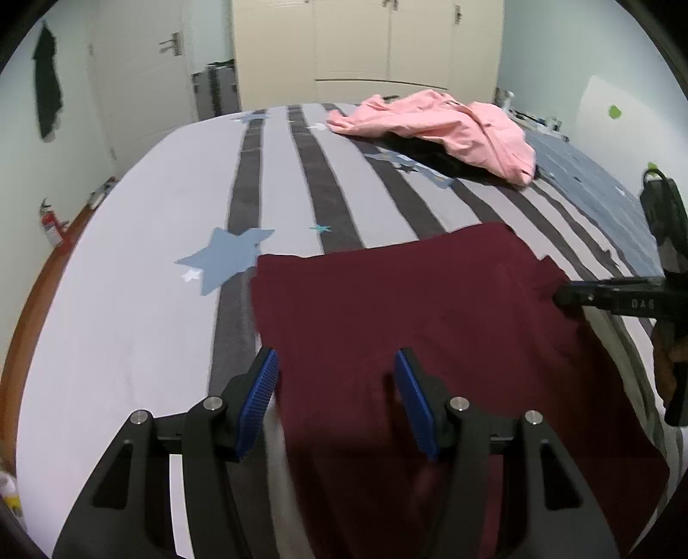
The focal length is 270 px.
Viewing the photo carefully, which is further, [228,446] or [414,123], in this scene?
[414,123]

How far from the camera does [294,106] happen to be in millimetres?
658

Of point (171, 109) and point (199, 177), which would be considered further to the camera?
point (171, 109)

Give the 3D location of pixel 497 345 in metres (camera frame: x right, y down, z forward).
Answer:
(0.112, 0.041, 0.161)

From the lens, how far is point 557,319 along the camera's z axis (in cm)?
17.0

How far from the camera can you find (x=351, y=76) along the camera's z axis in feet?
3.660

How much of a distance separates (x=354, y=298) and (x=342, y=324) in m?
0.023

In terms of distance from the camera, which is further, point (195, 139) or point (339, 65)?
point (339, 65)

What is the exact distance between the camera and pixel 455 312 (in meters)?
0.179

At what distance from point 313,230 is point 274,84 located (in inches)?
53.27

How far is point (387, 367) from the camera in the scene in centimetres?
15.2

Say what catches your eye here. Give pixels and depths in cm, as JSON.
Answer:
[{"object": "striped bed", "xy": [129, 267], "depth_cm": 22.1}, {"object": "blue star", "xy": [224, 260], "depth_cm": 22.6}, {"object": "maroon garment", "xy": [409, 310], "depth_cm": 18.2}]

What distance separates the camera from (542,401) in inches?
5.16

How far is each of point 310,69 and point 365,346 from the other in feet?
4.906

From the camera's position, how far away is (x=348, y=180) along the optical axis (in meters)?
0.325

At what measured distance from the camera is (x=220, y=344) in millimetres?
172

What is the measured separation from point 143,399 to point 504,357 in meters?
0.255

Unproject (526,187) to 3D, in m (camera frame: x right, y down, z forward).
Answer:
(0.342, -0.181, 0.370)
